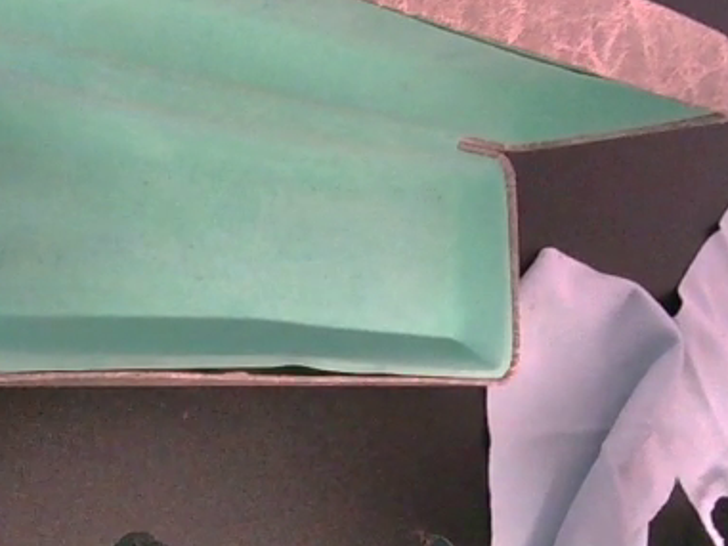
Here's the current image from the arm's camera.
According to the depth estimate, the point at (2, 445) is 147 mm from the camera.
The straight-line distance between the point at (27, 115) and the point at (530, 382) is 162 mm.
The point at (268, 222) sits 188 mm from the camera.
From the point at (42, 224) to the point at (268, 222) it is 55 mm.
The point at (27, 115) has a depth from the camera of 154 mm.
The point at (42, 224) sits 156 mm from the camera.
